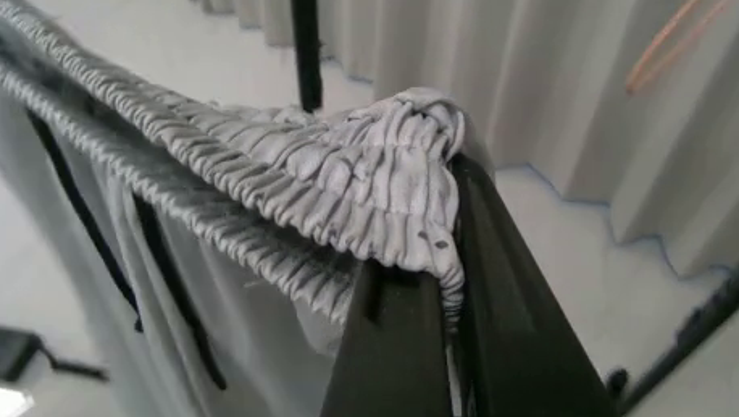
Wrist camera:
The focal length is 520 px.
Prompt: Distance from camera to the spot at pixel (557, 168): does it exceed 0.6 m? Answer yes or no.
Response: Yes

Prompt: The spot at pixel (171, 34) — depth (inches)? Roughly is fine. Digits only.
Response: 78

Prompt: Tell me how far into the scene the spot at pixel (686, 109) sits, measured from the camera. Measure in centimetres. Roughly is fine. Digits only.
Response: 105

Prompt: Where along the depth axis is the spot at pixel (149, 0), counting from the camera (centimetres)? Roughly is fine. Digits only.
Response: 214

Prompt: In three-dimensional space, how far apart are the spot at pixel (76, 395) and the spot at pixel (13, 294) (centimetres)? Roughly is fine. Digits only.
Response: 32

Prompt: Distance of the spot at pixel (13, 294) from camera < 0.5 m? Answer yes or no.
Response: No

